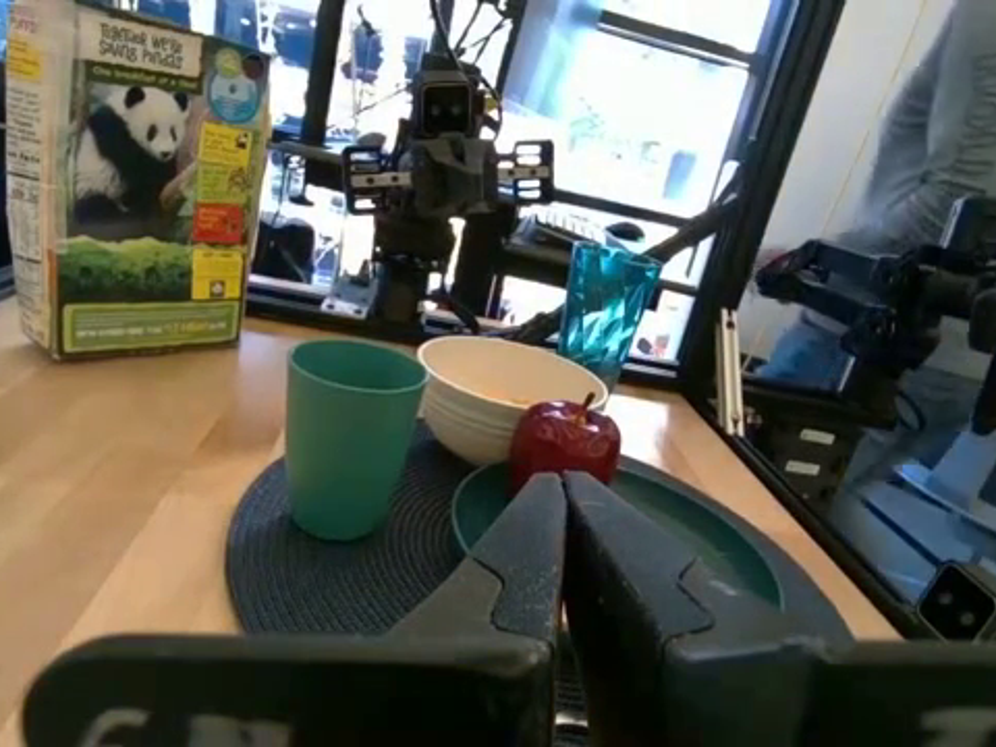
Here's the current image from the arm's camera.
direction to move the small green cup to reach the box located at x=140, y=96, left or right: left
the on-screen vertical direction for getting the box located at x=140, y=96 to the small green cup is down
